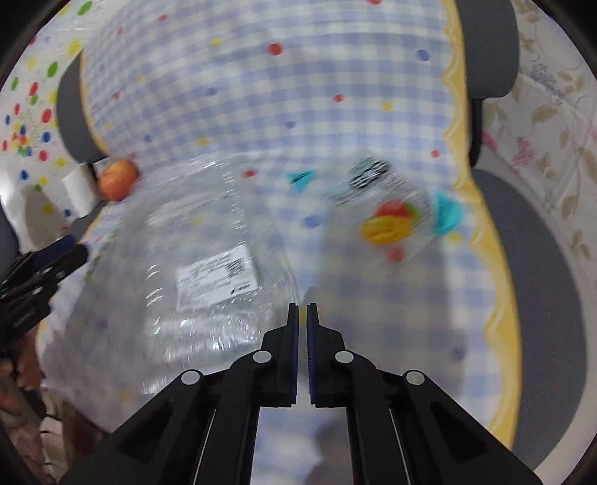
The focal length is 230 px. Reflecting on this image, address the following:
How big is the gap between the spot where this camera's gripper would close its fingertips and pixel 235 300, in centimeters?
5.3

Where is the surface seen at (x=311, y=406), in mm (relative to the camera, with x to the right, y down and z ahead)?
(6, 86, 110)

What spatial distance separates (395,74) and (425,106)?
0.161ft

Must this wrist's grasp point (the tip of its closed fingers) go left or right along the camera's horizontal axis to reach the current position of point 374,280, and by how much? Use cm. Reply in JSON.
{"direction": "right", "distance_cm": 4.9}

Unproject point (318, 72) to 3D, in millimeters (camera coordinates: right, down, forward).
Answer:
(19, -198, 191)

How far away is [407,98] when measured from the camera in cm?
19.1

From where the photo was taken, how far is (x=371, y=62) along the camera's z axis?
0.17m

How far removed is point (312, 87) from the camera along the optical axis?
20.7cm

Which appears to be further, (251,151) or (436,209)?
(251,151)

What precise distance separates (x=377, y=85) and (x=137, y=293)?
31.7 cm

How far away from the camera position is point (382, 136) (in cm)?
22.7

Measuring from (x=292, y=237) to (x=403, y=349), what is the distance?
115 millimetres

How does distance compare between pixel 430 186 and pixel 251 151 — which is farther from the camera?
pixel 251 151

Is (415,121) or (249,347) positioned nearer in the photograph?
(249,347)

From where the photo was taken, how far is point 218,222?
0.20 meters

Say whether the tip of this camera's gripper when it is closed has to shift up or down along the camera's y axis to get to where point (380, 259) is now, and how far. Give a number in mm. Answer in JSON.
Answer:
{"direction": "up", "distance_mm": 33}

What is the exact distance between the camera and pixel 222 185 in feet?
0.78

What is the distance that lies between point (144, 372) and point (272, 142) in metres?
0.28

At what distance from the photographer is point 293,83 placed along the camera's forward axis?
20.5 cm

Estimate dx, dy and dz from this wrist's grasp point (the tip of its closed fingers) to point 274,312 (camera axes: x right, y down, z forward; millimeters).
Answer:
(-19, 1, 18)

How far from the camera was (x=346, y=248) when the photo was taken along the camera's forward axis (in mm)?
170

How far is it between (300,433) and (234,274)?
0.12m

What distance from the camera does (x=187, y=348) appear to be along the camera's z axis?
135 mm

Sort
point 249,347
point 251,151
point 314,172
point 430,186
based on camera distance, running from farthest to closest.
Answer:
point 251,151, point 314,172, point 430,186, point 249,347

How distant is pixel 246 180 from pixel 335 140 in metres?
0.11

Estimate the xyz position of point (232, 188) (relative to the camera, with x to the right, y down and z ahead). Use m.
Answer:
(-0.073, -0.070, 0.230)

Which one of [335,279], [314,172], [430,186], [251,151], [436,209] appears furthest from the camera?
[251,151]
